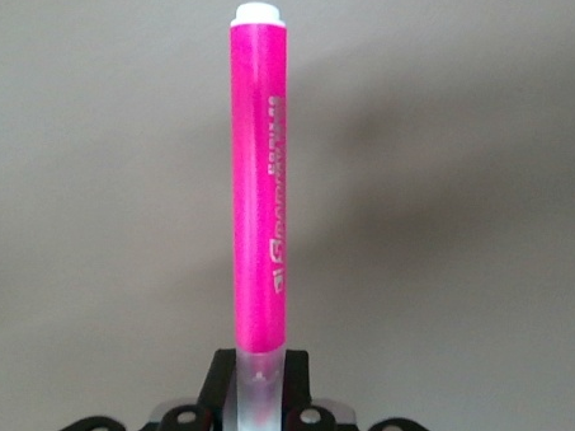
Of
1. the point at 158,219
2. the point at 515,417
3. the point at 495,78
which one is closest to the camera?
the point at 495,78

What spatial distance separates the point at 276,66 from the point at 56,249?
0.779ft

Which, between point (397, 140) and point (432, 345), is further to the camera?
point (432, 345)

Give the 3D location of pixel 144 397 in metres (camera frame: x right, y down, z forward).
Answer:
(-0.096, 0.122, 0.336)

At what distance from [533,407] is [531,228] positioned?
0.124 meters

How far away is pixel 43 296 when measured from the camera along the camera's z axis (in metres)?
0.313

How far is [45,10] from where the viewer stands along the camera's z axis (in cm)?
24.9

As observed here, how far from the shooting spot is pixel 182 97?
0.854 ft

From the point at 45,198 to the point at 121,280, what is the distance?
6.6 centimetres

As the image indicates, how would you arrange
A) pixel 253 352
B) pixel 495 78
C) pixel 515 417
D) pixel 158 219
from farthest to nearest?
pixel 515 417, pixel 158 219, pixel 495 78, pixel 253 352

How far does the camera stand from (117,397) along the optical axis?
337 mm

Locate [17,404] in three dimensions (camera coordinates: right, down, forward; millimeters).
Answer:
(-188, 132, 347)

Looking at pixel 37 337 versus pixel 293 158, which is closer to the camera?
pixel 293 158

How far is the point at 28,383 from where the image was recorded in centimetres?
33.9

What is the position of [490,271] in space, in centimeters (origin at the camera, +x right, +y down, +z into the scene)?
(11.7, 3.2, 28.2)

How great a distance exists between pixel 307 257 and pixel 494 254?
106 millimetres

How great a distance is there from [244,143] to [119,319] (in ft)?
0.765

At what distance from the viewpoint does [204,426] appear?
0.385 feet

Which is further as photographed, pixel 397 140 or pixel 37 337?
pixel 37 337

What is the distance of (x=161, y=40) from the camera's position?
0.250 meters

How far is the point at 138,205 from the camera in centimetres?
28.5

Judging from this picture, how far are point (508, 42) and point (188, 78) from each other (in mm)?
163

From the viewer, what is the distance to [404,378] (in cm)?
31.3
